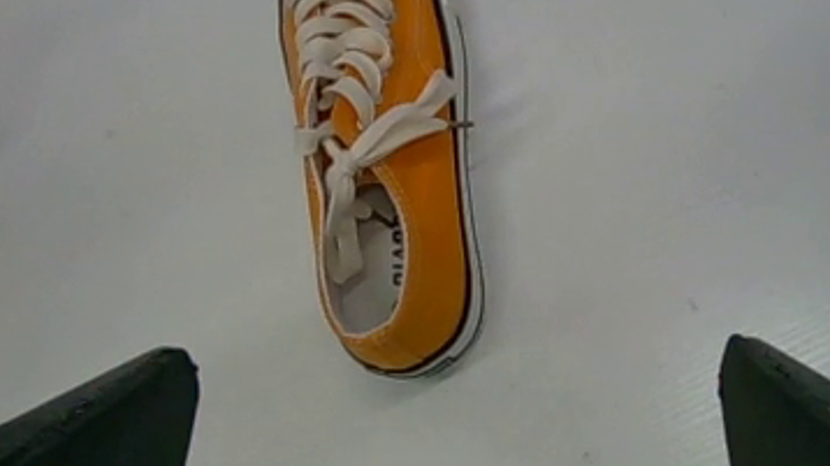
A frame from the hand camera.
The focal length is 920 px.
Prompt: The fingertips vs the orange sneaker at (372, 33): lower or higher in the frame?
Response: Lower.

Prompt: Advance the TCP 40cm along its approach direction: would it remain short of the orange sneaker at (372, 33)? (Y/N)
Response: N.

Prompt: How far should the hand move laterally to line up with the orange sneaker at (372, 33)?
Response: 4.5cm to the left.

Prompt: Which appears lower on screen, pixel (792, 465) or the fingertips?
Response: Pixel (792, 465).

